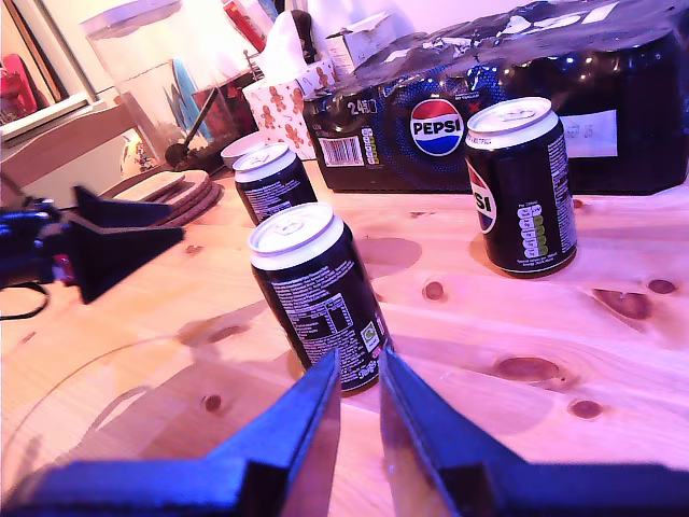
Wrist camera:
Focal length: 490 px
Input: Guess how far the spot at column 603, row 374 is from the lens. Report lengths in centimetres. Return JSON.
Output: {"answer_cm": 27.5}
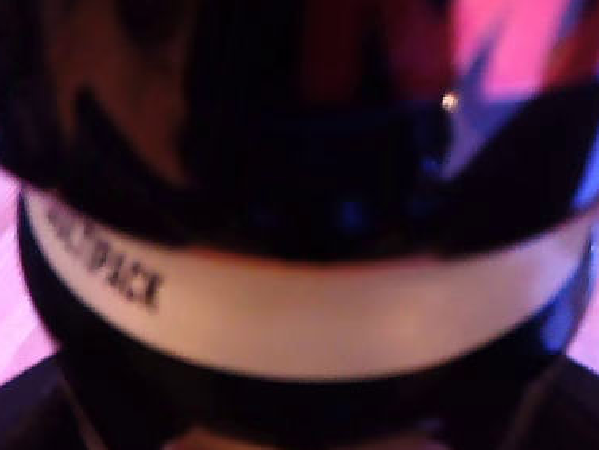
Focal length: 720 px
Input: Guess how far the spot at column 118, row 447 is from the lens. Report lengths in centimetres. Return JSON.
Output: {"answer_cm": 7.6}
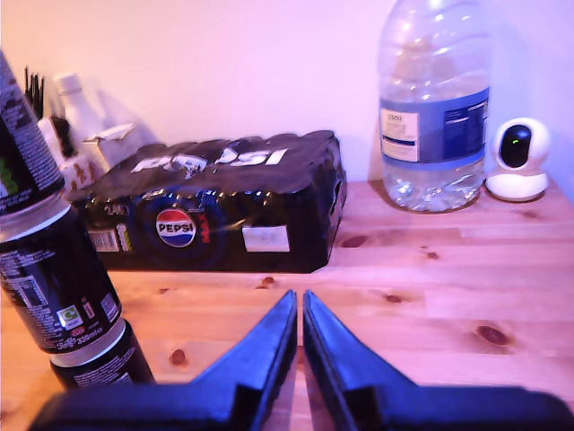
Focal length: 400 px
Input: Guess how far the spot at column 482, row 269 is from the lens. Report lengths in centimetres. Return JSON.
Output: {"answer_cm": 49.9}
